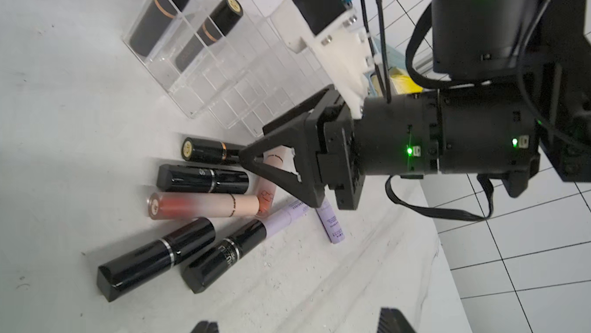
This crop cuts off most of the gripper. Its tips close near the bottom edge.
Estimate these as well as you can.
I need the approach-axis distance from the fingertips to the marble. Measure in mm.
97
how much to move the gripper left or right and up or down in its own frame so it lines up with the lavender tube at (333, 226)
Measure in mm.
right 60, then down 131
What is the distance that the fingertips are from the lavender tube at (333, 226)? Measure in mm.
260
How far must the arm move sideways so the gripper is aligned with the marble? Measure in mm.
left 153
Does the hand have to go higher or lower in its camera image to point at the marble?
up
